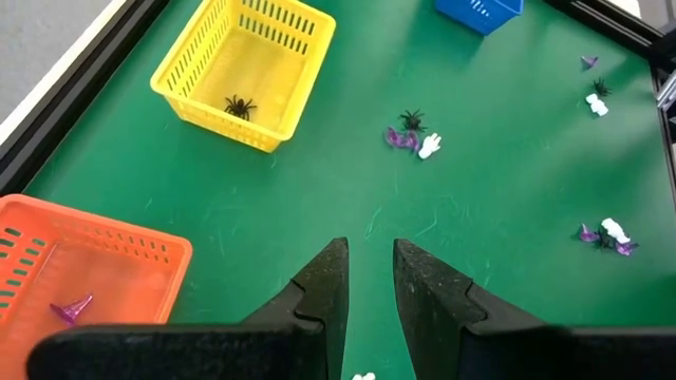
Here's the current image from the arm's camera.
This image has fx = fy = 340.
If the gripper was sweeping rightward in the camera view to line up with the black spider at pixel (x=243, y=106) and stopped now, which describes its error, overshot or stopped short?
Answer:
Overshot
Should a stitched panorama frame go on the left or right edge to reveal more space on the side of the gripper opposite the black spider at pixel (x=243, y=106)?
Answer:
Right
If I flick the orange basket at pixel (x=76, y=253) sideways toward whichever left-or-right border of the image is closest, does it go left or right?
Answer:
Left
